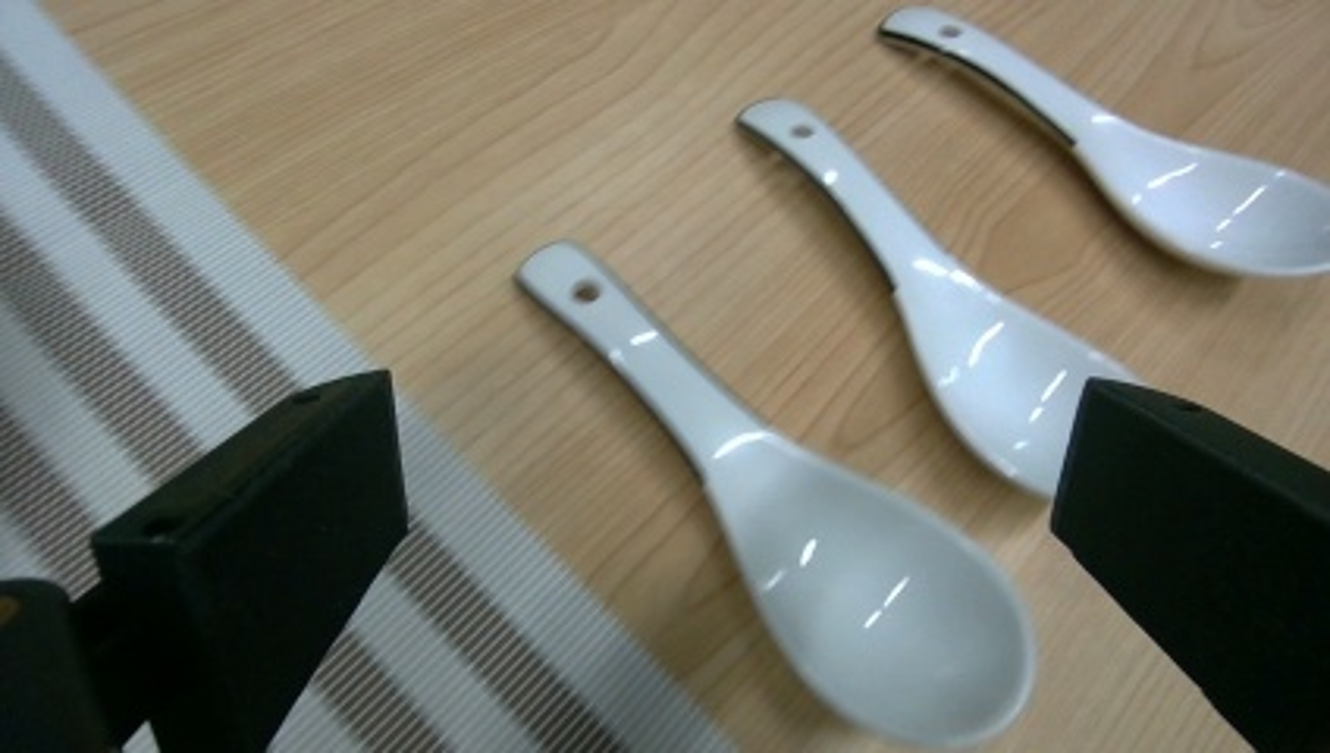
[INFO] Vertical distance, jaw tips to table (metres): 0.041
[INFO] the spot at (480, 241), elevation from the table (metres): 0.000
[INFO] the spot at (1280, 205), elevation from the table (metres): 0.017
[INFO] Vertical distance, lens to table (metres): 0.146
